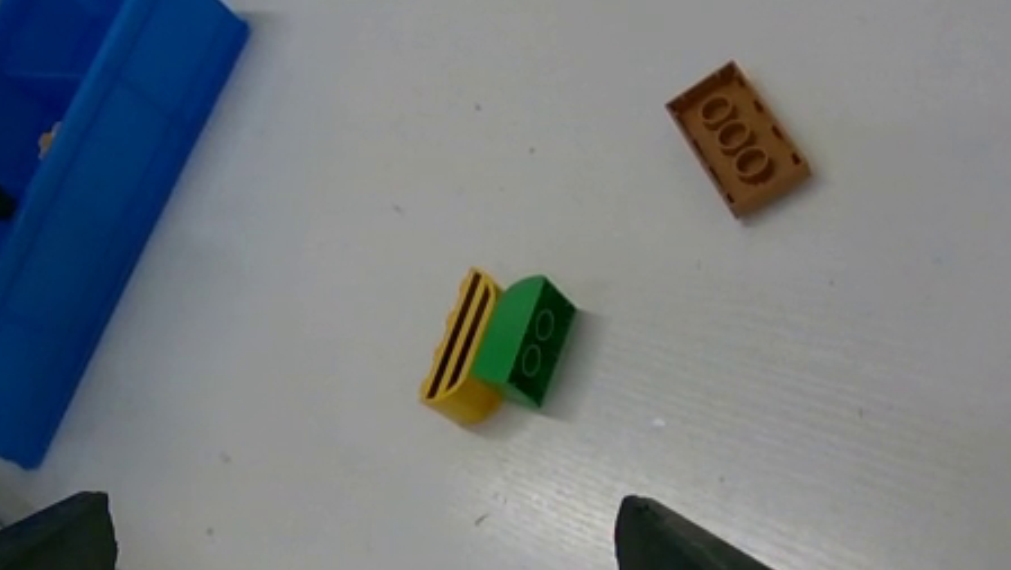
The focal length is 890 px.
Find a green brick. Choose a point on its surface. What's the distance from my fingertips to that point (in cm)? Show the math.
Where the fingertips would meet: at (360, 517), depth ≈ 14.9 cm
Green brick: at (534, 318), depth ≈ 35.6 cm
Forward = object depth - fingertip depth = 35.6 - 14.9 = 20.7 cm
Right of the fingertips ≈ 6.2 cm
Down from the fingertips ≈ -5.3 cm
Straight-line distance = sqrt(forward^2 + right^2 + down^2) = sqrt(20.7^2 + 6.2^2 + (-5.3)^2) = 22.2 cm
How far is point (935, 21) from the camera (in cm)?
32.9
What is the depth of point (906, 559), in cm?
27.8
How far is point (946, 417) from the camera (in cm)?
28.4
